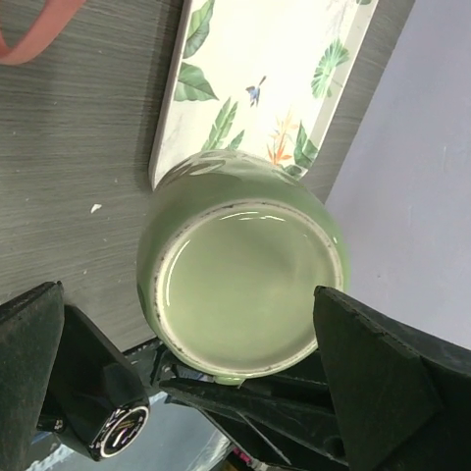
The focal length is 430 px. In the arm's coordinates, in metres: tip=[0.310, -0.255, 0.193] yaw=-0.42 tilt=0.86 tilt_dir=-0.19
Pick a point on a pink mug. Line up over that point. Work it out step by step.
Pink mug: pixel (25, 54)
Where the gripper would land: (169, 277)
Error right in the picture ≈ 0.022 m, ignoring height (the point only appears left of the landing spot because of the viewpoint)
Error up in the picture ≈ 0.051 m
Picture right, in the arm's axes = (cos(yaw), sin(yaw)) = (cos(-0.42), sin(-0.42)) = (0.913, -0.408)
Picture up, in the arm's axes = (-sin(yaw), cos(yaw)) = (0.408, 0.913)
Move = error right × picture right + error up × picture up = 0.022 × (0.913, -0.408) + 0.051 × (0.408, 0.913) = (0.041, 0.038) m
Goal = tip + move = (0.310, -0.255) + (0.041, 0.038) = (0.351, -0.217) m
Distance to move = √(0.041² + 0.038²) = 0.056 m
Lined up before moving (within 0.02 m)? 0.056 ≥ 0.02, so no
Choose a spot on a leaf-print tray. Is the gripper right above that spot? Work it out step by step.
Leaf-print tray: pixel (265, 53)
Where the gripper would land: (169, 277)
Error right in the picture ≈ 0.284 m
Error up in the picture ≈ -0.013 m, ignoring height (the point only appears above the landing spot because of the viewpoint)
Picture right, in the arm's axes = (cos(yaw), sin(yaw)) = (cos(-0.42), sin(-0.42)) = (0.913, -0.408)
Picture up, in the arm's axes = (-sin(yaw), cos(yaw)) = (0.408, 0.913)
Move = error right × picture right + error up × picture up = 0.284 × (0.913, -0.408) + (-0.013) × (0.408, 0.913) = (0.254, -0.128) m
Goal = tip + move = (0.310, -0.255) + (0.254, -0.128) = (0.564, -0.383) m
Distance to move = √(0.254² + (-0.128)²) = 0.284 m
Lined up (within 0.02 m)? 0.284 ≥ 0.02, so no
